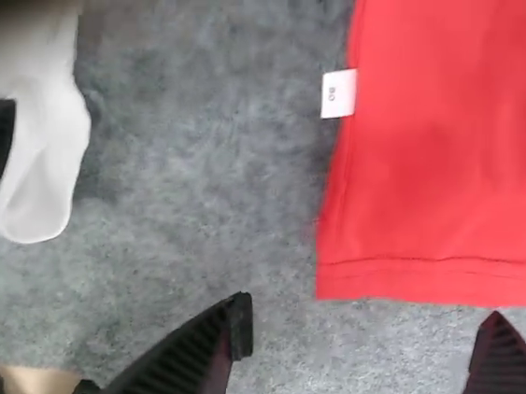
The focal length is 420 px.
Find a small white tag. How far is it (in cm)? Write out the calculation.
Location: (338, 94)
Opposite edges: (338, 71), (338, 117)
Span in the image = 117 - 71 = 46 px
Actual span ≈ 1.5 cm
Distance from the camera = focal length × actual span / span in the image = 420 × 1.5 / 46 = 13.7 cm
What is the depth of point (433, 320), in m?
0.213
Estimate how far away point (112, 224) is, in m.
0.183
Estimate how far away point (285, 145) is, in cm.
17.6
